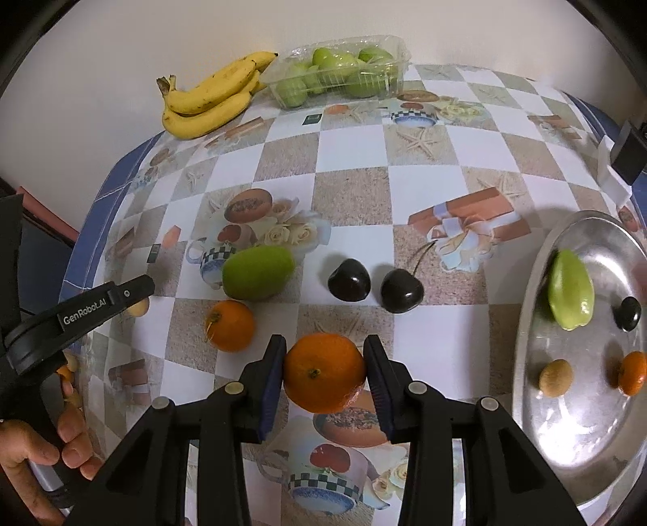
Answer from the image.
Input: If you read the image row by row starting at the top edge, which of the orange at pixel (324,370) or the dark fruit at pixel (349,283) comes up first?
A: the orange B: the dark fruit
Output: B: the dark fruit
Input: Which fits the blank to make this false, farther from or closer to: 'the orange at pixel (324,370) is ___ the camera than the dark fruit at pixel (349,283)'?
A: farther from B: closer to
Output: A: farther from
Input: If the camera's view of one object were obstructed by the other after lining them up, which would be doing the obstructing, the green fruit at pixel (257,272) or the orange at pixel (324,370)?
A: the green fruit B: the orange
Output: B: the orange
